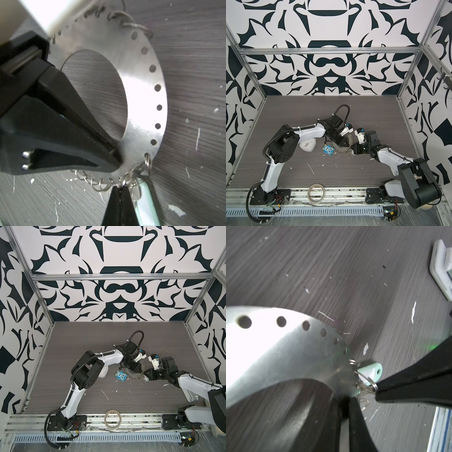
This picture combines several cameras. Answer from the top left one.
### Straight-line distance, gripper fingertips to the keys at (145,207)?
A. 0.010 meters B. 0.019 meters C. 0.036 meters D. 0.067 meters
C

